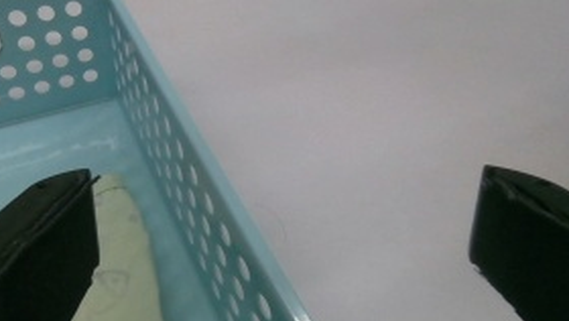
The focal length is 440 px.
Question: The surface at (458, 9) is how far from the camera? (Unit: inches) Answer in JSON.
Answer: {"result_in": 16.8}

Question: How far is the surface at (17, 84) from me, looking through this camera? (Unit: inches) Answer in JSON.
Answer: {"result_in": 9.7}

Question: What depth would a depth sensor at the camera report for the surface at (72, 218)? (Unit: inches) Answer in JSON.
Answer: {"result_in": 3.1}

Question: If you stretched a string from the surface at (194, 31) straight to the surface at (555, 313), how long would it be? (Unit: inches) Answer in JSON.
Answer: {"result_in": 12.8}

